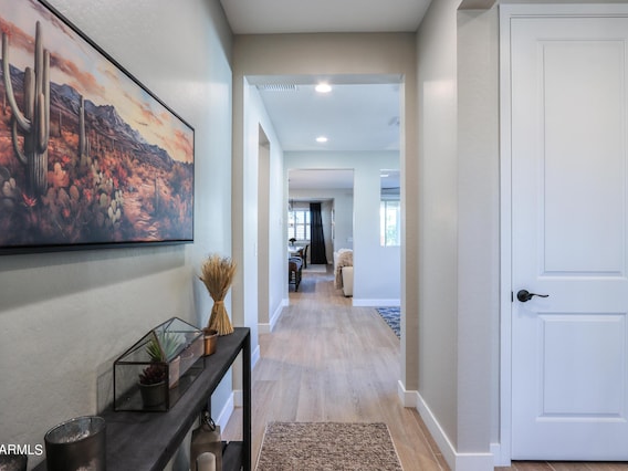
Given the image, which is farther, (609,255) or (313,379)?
(313,379)

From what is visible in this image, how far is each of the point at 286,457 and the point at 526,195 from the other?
1.97m

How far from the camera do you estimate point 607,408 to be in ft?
6.06

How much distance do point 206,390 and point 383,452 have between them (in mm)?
1360

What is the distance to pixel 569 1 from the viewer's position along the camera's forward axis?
184cm

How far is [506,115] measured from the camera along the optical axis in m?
1.83

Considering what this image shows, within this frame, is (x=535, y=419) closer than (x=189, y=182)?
No

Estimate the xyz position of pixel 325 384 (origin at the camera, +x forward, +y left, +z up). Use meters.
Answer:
(2.86, -0.10, -1.25)

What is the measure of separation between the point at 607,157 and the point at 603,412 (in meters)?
1.40

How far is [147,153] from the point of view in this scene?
3.90 ft

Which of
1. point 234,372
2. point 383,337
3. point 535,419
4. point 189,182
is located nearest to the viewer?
point 189,182

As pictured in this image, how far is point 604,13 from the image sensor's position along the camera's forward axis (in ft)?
6.01

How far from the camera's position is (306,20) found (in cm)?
240

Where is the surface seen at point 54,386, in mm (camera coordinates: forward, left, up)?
(793, 600, -349)

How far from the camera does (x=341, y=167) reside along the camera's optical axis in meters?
5.86

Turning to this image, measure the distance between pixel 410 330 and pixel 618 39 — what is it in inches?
82.8

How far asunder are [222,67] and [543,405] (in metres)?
2.80

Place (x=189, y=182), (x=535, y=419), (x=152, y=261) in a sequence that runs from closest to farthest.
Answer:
(x=152, y=261) < (x=189, y=182) < (x=535, y=419)

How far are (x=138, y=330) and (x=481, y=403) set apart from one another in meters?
1.66

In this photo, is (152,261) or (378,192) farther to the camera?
(378,192)

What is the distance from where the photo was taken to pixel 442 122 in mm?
1962

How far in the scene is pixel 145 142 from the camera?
118 centimetres

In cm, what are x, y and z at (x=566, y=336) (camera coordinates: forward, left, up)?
(185, -138, -55)
